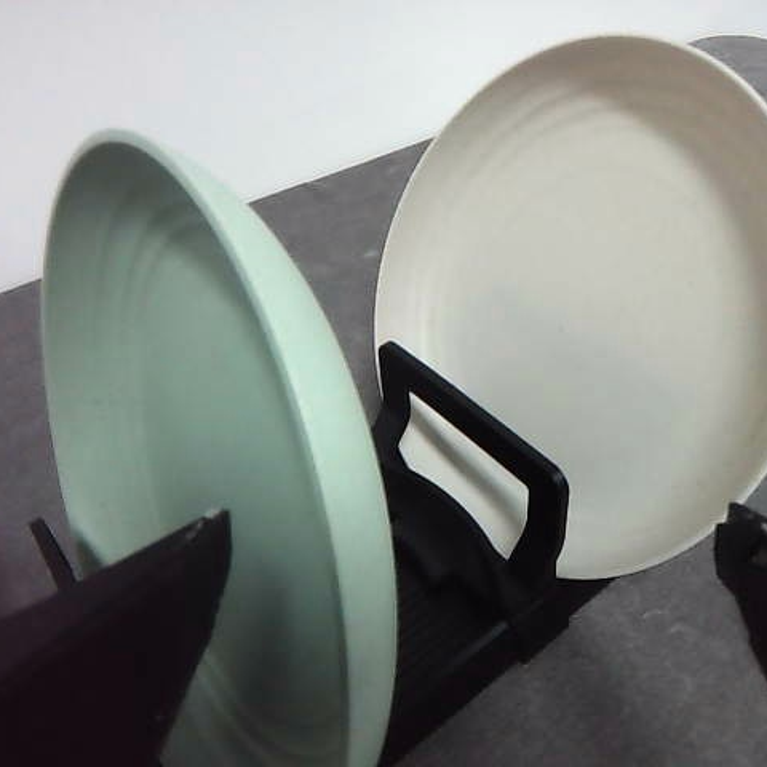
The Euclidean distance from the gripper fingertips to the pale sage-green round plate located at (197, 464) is 12.1 cm.
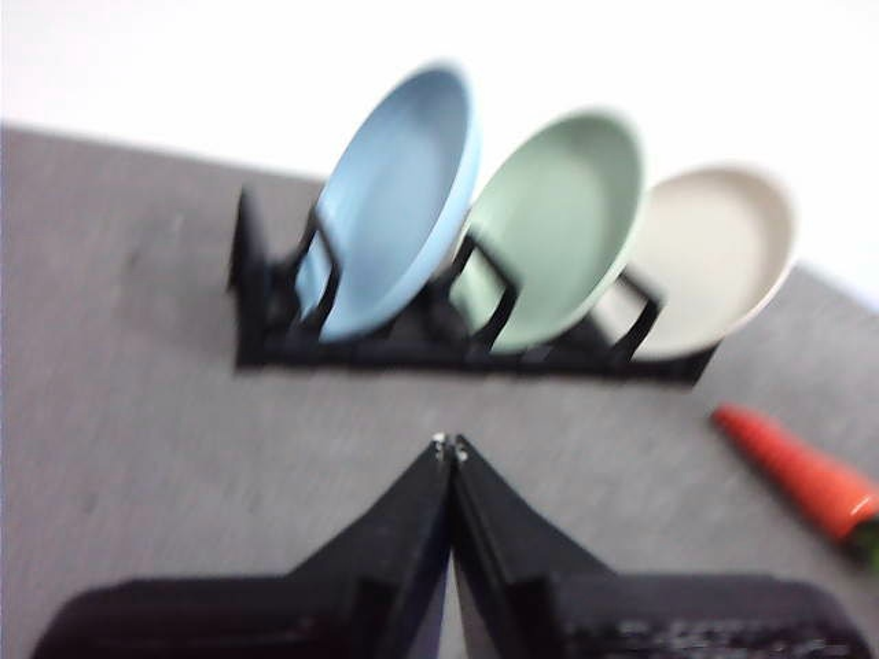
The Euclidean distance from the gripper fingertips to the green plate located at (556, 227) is 39.4 cm.
